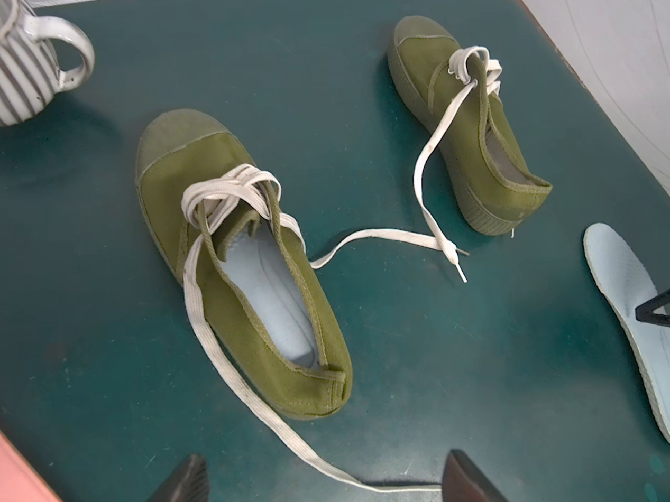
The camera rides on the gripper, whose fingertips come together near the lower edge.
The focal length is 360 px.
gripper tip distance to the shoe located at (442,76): 38.2 cm.
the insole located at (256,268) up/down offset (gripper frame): Down: 3.5 cm.
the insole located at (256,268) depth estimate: 28.8 cm.
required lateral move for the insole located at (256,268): Left.
